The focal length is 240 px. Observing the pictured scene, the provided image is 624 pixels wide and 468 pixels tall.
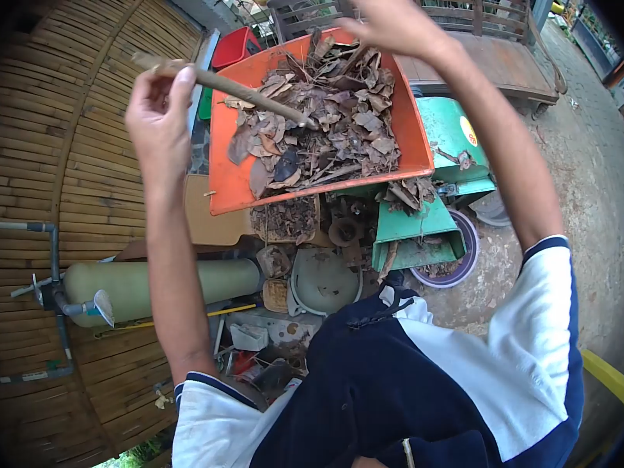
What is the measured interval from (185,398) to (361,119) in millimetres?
489

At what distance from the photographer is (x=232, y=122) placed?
1.428 feet

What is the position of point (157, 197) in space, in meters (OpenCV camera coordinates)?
(-0.151, -0.037, 0.199)

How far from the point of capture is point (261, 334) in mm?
1424

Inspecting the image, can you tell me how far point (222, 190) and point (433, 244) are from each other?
1.906ft

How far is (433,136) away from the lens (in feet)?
1.659

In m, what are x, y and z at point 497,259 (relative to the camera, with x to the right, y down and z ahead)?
(1.204, 0.156, 1.207)

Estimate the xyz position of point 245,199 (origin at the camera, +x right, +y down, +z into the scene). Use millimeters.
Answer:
(-128, -67, 445)

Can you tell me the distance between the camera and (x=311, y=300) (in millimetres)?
1522

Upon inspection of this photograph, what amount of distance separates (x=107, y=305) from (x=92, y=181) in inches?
25.68

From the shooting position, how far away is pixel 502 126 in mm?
165

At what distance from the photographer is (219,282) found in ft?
3.794

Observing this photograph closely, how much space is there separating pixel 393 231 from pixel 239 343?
1.266 meters

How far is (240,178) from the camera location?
44.3 centimetres

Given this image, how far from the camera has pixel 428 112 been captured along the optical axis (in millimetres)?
508

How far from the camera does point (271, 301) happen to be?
1672mm

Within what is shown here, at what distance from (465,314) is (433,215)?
3.833 ft

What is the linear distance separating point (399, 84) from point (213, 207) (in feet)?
1.270
